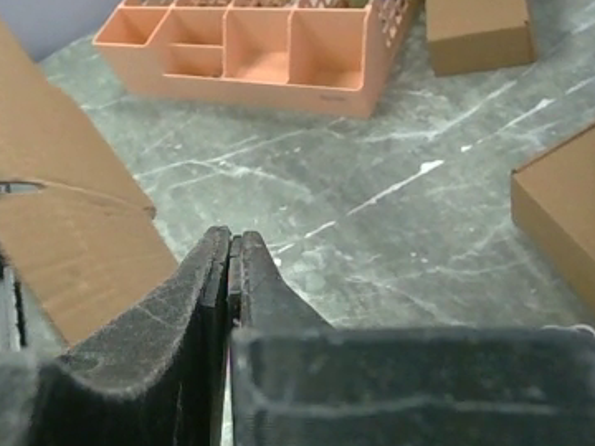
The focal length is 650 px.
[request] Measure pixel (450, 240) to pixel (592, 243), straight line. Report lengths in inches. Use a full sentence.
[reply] From pixel (450, 240) to pixel (592, 243) it is 4.9 inches.
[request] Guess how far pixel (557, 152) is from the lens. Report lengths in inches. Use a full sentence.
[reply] Pixel (557, 152) sits 19.7 inches from the camera.
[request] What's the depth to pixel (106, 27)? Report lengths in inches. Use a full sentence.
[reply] Relative to the camera, pixel (106, 27) sits at a depth of 29.2 inches.
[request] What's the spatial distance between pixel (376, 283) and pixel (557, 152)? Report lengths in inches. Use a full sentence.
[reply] The Euclidean distance from pixel (376, 283) to pixel (557, 152) measures 6.9 inches.
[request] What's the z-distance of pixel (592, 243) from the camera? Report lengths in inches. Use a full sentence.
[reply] Pixel (592, 243) has a depth from the camera of 17.8 inches.
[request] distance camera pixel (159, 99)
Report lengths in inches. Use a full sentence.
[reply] In camera coordinates, pixel (159, 99) has a depth of 30.4 inches.
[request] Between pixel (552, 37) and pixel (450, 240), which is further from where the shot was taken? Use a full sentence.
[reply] Out of pixel (450, 240) and pixel (552, 37), the one further from the camera is pixel (552, 37).
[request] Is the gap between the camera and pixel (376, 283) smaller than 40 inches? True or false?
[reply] true
